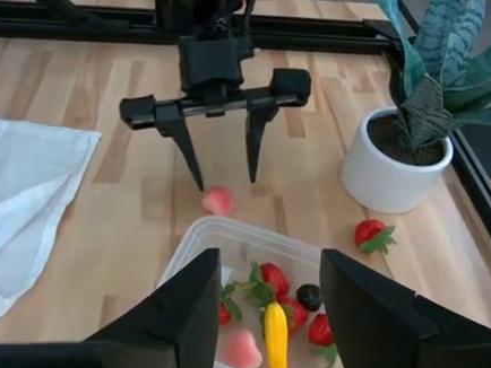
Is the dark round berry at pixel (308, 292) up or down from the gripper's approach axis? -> down
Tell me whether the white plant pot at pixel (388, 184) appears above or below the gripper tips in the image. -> above
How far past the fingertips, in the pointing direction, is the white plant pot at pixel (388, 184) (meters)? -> about 0.270 m
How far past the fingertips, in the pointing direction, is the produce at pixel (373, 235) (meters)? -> about 0.235 m
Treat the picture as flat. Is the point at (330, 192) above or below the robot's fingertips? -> above
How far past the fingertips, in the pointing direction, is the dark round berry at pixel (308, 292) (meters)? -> about 0.180 m
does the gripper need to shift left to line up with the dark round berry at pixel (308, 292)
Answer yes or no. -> no
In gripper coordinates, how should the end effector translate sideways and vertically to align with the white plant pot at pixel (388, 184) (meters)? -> right: 0.139 m, down: 0.061 m
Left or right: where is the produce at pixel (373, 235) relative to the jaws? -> right
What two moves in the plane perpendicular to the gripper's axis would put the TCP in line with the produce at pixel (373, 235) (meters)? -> right: 0.117 m, down: 0.103 m
